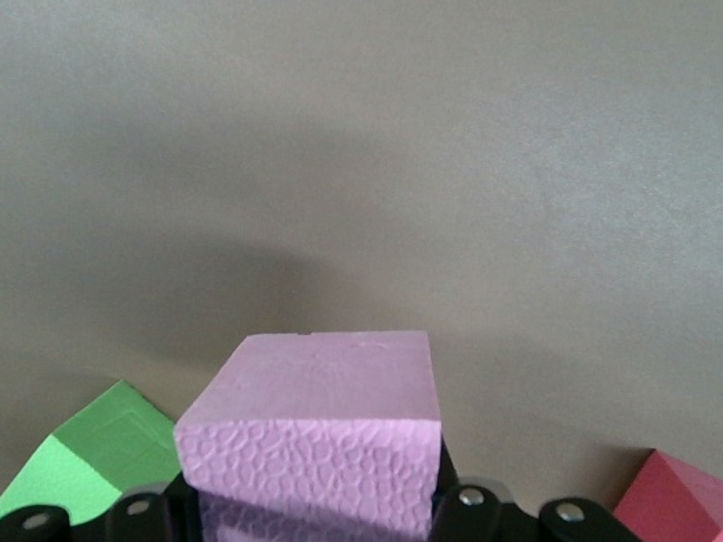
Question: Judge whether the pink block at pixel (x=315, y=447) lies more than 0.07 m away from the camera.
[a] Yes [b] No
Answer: [a]

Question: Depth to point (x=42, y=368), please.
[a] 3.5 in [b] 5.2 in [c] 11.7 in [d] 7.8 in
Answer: [c]

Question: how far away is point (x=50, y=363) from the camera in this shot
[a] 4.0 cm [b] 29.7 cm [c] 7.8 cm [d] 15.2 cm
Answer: [b]

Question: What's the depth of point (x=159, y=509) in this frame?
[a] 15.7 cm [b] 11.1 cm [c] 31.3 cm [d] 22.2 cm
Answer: [b]

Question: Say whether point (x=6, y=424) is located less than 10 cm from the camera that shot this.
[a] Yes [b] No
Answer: [b]

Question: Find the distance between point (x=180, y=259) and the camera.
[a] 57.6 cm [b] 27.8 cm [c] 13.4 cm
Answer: [b]

